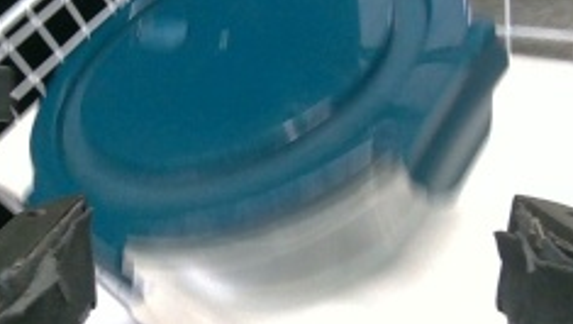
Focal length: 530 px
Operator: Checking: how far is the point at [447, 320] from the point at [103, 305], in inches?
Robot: 11.4 inches
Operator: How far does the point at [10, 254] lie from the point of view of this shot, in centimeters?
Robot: 7.4 centimeters
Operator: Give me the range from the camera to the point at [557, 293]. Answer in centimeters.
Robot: 8.6 centimeters
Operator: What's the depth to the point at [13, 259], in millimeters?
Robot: 73 millimeters
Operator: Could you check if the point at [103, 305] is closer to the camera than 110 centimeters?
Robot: yes
